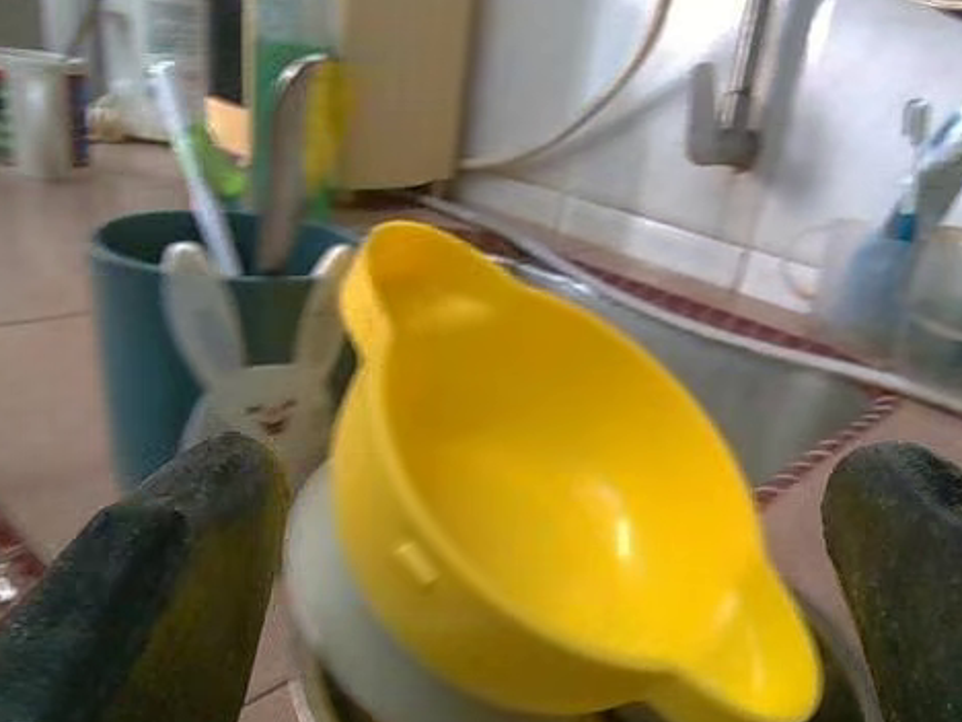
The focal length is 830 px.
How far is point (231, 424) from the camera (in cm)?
23.1
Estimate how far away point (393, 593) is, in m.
0.16
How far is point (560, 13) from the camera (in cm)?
72.1
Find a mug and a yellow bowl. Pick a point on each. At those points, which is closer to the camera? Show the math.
Mug: pixel (35, 91), depth ~ 65.3 cm
Yellow bowl: pixel (551, 527), depth ~ 22.4 cm
Comparison: 22.4 < 65.3
Closer: yellow bowl
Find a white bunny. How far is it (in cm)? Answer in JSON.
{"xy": [278, 404], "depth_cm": 23.2}
